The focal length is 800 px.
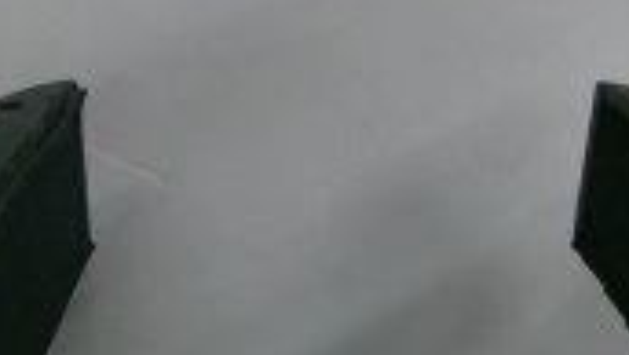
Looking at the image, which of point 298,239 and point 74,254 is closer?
point 74,254

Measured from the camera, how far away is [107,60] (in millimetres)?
121

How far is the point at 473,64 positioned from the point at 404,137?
1.9 centimetres

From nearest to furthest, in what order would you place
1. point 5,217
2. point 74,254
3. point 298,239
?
point 5,217 → point 74,254 → point 298,239

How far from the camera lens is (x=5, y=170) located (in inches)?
2.88

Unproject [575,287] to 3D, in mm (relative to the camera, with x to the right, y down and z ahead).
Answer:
(39, 16, 123)

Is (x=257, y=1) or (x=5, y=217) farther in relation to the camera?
(x=257, y=1)

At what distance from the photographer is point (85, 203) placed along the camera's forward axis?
0.360 ft

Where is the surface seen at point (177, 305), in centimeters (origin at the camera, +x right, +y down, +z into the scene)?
(-1.9, 1.8, 11.1)

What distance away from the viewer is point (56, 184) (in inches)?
3.28

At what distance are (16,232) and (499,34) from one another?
9.1 centimetres

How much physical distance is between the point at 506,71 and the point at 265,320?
58mm

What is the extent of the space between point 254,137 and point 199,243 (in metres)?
0.018

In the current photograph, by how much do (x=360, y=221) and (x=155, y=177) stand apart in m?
0.031

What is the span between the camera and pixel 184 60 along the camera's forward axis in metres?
0.123

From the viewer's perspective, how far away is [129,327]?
0.358 feet

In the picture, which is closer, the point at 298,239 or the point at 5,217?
the point at 5,217

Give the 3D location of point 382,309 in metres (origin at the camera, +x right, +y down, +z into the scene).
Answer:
(0.009, 0.018, 0.116)

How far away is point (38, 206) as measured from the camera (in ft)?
0.258

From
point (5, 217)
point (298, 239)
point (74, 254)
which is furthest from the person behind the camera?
point (298, 239)

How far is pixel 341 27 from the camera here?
0.427 feet

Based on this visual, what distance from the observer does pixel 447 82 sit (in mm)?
131
